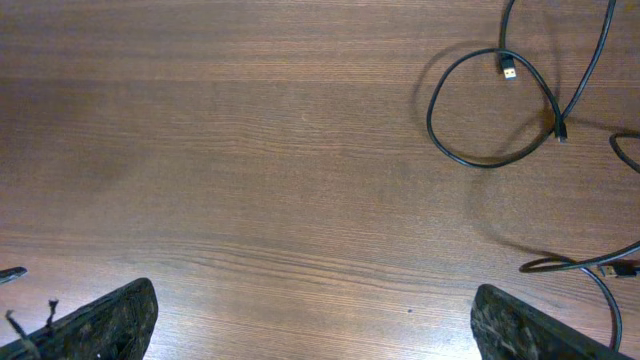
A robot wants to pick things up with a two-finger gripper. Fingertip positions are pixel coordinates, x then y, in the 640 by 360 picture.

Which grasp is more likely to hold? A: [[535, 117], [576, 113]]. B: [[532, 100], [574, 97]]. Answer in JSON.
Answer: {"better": "A", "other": "blocked"}

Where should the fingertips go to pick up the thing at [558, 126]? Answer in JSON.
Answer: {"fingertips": [[532, 118], [580, 124]]}

